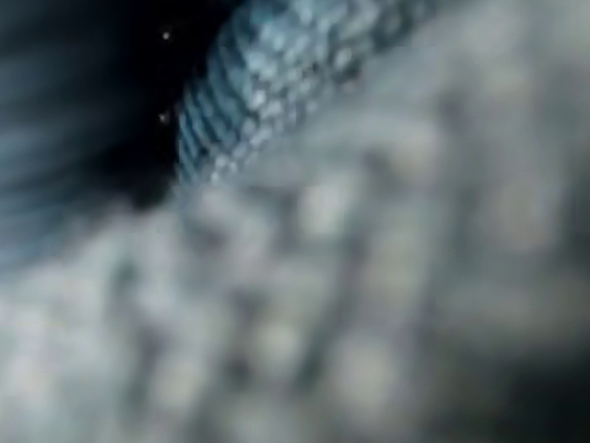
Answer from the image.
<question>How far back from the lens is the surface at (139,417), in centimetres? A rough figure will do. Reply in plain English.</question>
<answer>It's about 4 cm away.</answer>
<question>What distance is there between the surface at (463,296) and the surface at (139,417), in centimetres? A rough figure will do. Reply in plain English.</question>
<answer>I'd say 4 cm.</answer>
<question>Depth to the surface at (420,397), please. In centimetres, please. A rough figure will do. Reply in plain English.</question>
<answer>Around 6 cm.</answer>
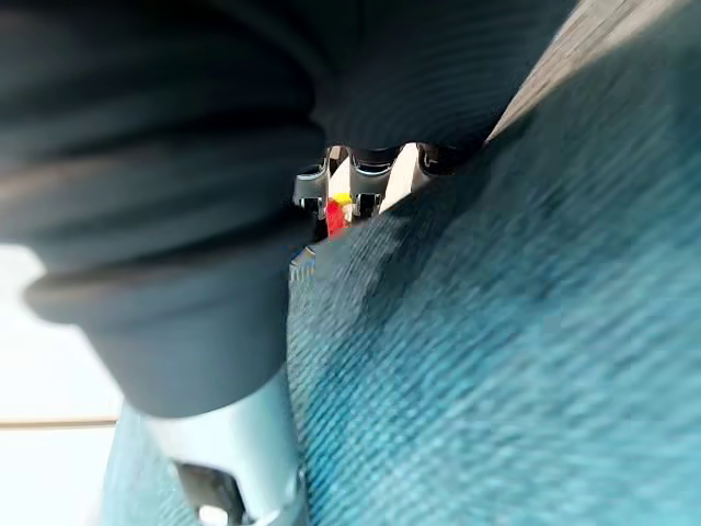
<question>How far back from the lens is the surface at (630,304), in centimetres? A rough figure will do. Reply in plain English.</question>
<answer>It's about 6 cm away.</answer>
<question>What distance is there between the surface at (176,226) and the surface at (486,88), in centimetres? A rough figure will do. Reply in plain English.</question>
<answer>I'd say 7 cm.</answer>
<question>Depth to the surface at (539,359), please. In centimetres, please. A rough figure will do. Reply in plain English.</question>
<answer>Around 7 cm.</answer>
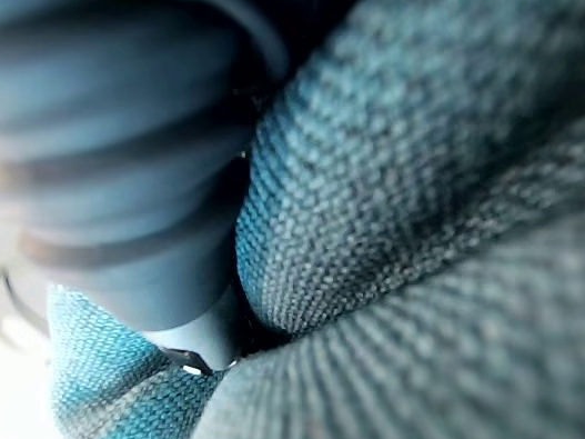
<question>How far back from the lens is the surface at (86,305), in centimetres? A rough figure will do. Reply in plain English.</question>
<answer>It's about 8 cm away.</answer>
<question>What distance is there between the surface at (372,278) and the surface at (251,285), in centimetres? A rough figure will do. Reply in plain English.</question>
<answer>I'd say 3 cm.</answer>
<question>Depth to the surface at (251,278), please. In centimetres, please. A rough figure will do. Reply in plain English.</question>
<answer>Around 7 cm.</answer>
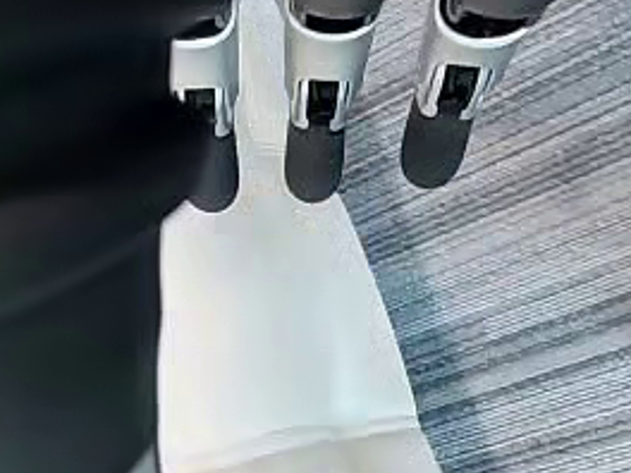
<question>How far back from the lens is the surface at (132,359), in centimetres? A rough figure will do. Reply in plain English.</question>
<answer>It's about 7 cm away.</answer>
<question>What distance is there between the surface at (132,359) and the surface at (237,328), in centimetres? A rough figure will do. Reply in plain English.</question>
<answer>I'd say 30 cm.</answer>
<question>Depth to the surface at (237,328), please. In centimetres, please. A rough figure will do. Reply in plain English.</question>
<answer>Around 36 cm.</answer>
